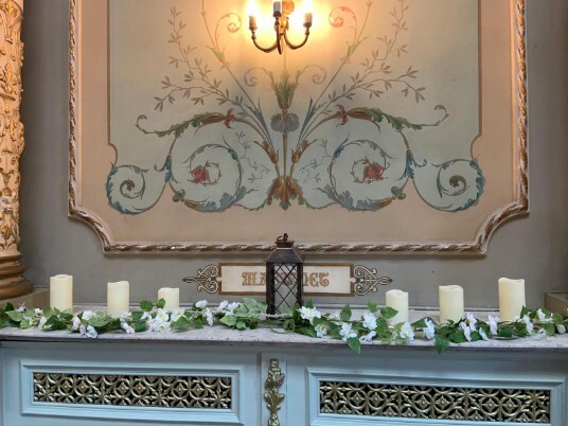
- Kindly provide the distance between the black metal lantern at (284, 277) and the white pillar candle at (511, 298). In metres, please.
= 0.762
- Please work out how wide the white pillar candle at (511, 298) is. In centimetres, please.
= 7.8
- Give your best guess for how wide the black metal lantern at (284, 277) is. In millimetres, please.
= 126
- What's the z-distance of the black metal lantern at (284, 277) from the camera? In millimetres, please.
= 2372
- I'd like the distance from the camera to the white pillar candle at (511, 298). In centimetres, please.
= 214.1
